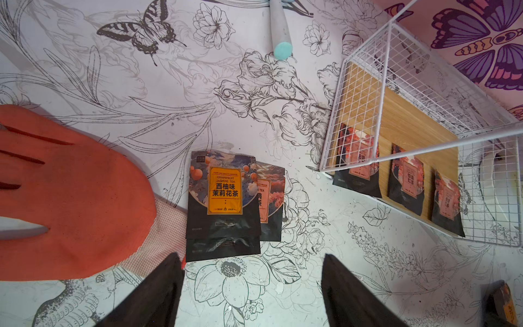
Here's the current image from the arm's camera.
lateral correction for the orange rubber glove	left
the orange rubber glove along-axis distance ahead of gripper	7.0 cm
